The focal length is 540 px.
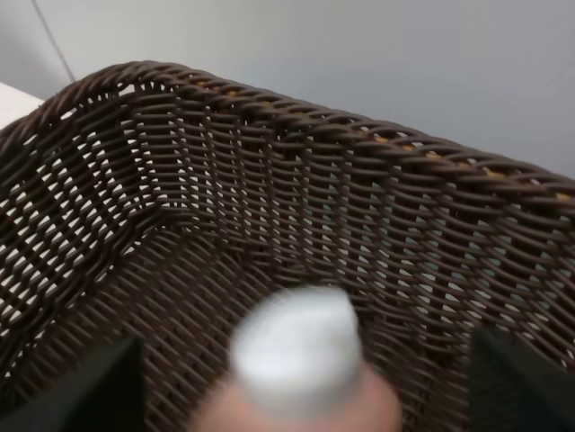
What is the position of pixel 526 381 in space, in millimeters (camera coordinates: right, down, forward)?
(39, 26, 90)

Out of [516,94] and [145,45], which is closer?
[516,94]

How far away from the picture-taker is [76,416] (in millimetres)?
84

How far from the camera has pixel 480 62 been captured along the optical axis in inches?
12.92

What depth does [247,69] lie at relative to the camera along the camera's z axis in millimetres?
416

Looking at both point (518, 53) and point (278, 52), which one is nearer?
point (518, 53)

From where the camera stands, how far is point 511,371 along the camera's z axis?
3.70 inches

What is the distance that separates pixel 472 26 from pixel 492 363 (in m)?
0.266

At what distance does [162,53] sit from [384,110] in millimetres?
192

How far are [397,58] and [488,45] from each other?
0.056 m

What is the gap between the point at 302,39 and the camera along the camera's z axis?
0.376m

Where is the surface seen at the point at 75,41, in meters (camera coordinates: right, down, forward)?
(-0.187, -0.159, 0.486)

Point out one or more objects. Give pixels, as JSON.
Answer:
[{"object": "white cap", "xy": [304, 360]}]

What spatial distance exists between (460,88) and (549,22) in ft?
0.209

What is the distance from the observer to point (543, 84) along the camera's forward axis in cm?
32.0

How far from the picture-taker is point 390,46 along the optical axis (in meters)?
0.348

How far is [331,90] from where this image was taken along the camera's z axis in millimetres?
393

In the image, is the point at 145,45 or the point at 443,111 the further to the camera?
the point at 145,45
